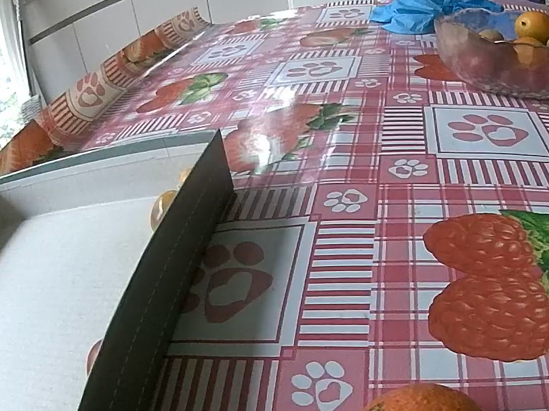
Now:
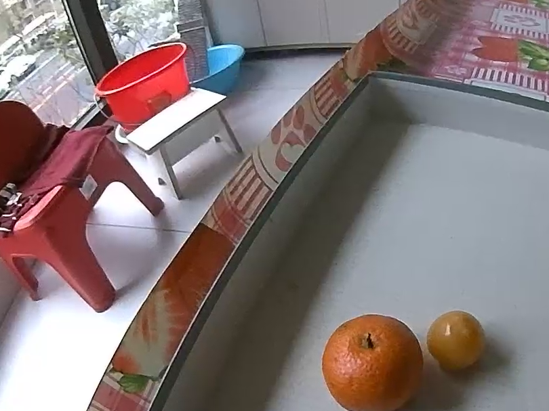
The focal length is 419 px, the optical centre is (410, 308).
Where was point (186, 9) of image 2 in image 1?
[28, 112]
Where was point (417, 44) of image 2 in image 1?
[90, 121]
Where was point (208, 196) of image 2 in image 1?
hidden
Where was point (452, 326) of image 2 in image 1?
out of view
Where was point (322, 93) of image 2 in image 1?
out of view
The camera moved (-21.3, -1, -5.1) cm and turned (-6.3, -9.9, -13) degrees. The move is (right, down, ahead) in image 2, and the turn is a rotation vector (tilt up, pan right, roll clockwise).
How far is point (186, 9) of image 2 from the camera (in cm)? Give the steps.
In image 1: (28, 112)
Lens distortion: too large to triangulate
Depth ≈ 111.0 cm
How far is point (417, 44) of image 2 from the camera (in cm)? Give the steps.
In image 1: (90, 121)
Lens distortion: too large to triangulate
Depth ≈ 35.6 cm
